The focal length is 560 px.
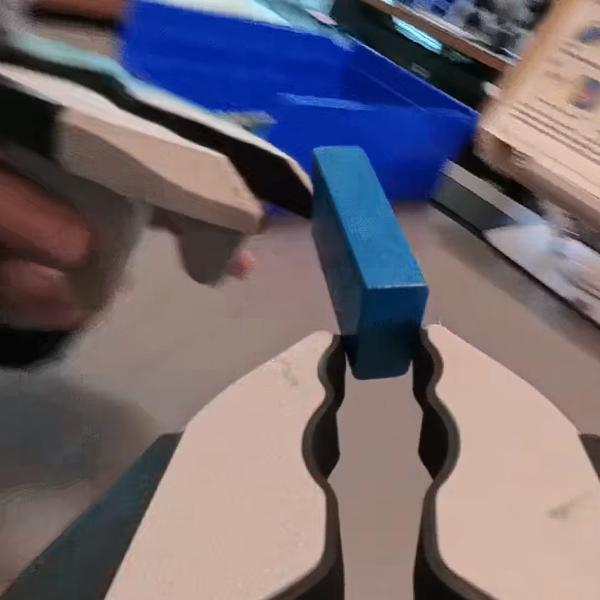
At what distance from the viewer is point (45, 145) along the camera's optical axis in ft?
0.547

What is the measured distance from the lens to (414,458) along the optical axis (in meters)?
0.309

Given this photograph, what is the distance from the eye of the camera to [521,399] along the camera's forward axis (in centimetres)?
9.7

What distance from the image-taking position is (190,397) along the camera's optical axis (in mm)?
308

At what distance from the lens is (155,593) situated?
0.068m

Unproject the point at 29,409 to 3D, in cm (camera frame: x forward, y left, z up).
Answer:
(27.8, 12.3, -5.4)

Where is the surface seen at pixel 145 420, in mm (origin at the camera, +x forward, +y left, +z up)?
(288, 74, -62)

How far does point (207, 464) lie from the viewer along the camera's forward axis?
0.088 metres

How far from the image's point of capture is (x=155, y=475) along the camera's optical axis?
8.7 centimetres

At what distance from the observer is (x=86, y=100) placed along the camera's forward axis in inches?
7.13

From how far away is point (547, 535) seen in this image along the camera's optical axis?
2.71 inches
